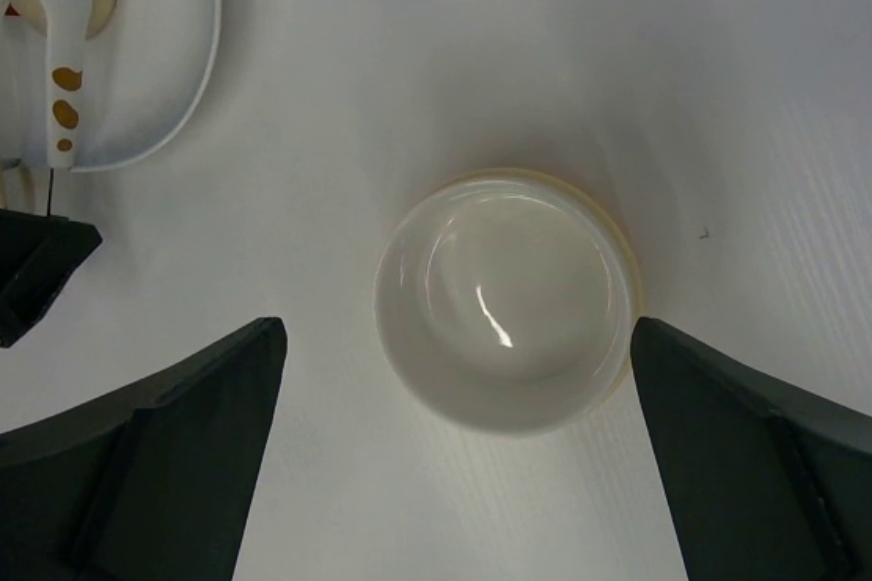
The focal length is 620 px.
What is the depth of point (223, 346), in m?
0.12
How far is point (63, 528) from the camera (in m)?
0.07
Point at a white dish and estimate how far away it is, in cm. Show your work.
Location: (508, 294)
Opposite edges: (480, 427), (533, 173)
Size in the image = √((533 - 480)² + (427 - 173)²) = 259 px
True size ≈ 11.4 cm
Depth = focal length × true size / size in the image = 620 × 11.4 / 259 = 27.3 cm
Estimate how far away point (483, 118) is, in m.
0.30
